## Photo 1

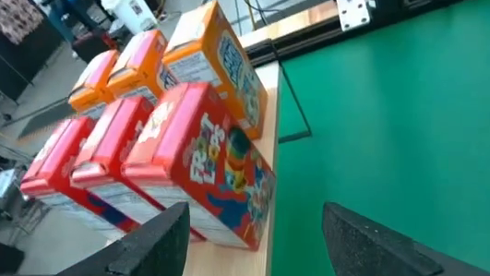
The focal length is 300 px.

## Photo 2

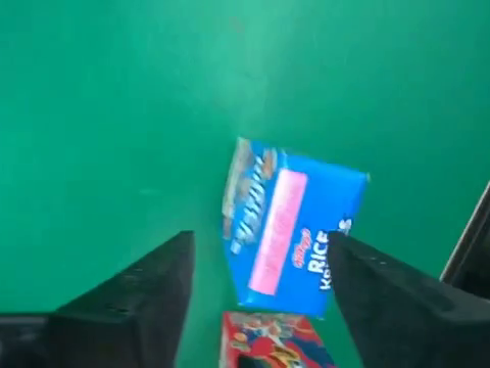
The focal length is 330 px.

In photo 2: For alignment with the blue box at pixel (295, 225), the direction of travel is right.
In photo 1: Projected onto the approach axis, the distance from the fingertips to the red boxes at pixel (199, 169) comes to 0.077 m.
